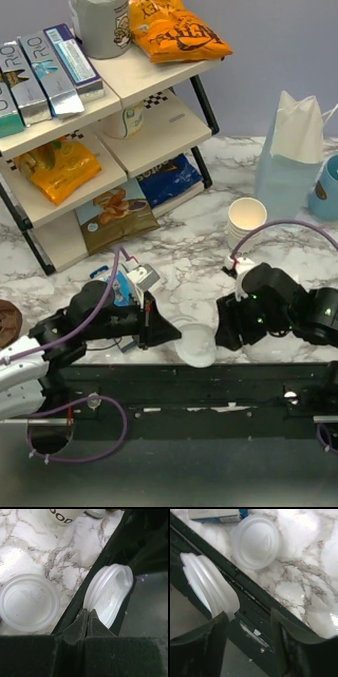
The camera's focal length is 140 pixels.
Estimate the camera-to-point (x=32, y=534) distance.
27.7 centimeters
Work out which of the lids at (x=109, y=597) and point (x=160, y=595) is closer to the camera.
the lids at (x=109, y=597)
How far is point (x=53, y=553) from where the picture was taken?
29.6 centimeters
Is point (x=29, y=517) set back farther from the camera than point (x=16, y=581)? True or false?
true
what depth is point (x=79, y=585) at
31.8 centimeters
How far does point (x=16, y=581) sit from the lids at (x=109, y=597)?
15.4 centimeters
